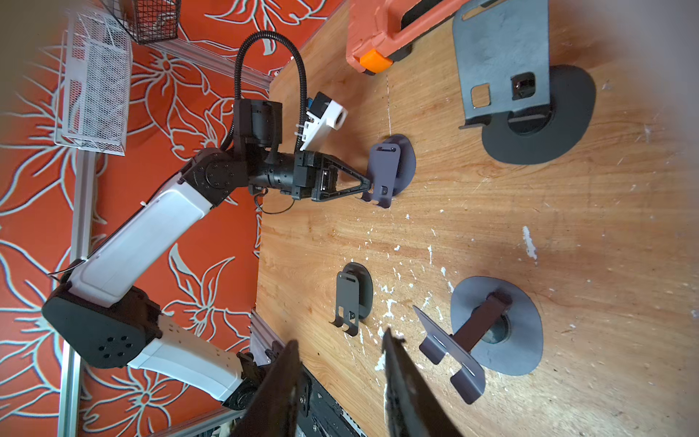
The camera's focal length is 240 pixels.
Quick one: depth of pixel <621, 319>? Around 176 millimetres.
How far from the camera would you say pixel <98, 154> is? Around 611 millimetres.
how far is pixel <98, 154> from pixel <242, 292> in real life Around 519 millimetres.
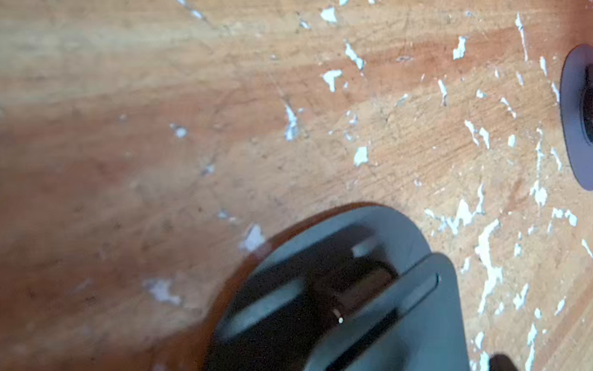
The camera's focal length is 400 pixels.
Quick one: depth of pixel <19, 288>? Around 82 millimetres.
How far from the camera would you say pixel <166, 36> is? Around 91 millimetres.
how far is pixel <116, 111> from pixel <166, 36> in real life Around 18 millimetres.
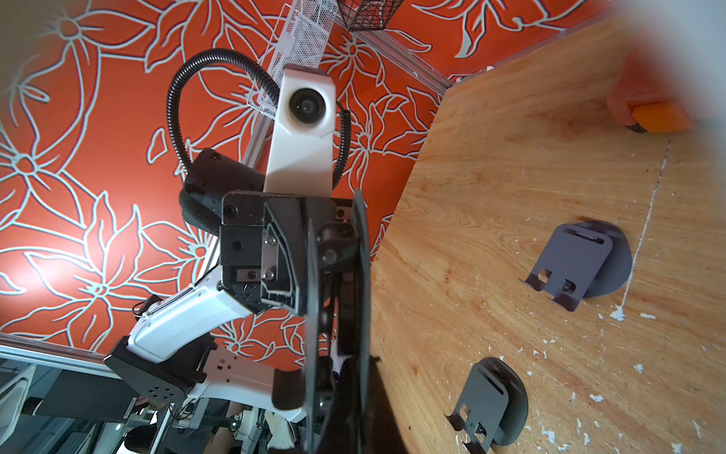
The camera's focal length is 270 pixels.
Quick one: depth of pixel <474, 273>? Around 437 millimetres.
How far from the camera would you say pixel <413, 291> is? Around 569 millimetres.
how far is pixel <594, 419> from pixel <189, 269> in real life Around 832 millimetres.
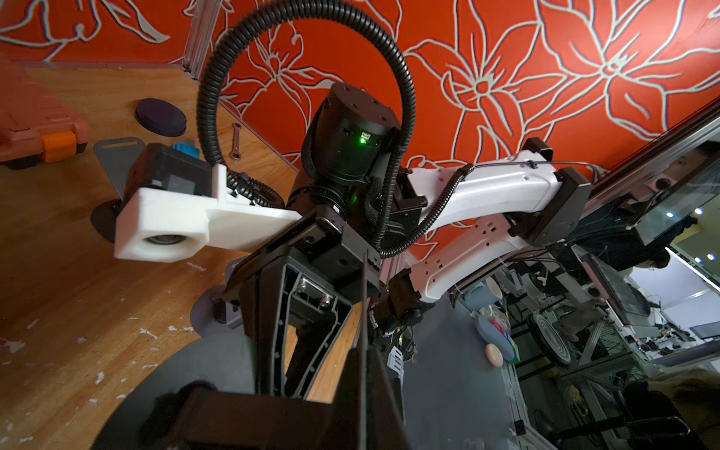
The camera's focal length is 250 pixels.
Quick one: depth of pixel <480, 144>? Around 651 millimetres.
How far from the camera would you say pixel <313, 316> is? Around 168 millimetres.
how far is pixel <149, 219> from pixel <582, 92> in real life Around 766 millimetres.
